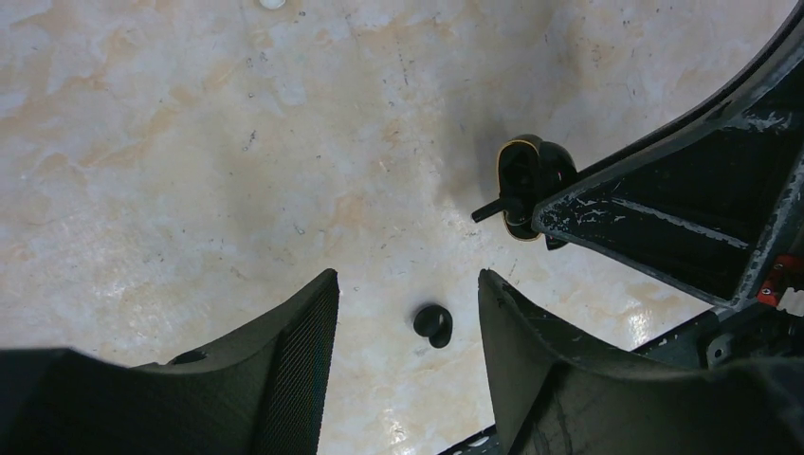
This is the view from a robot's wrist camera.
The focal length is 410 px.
Hey, is the black earbud within 0.17 m of your fingertips right now? Answer yes or no. yes
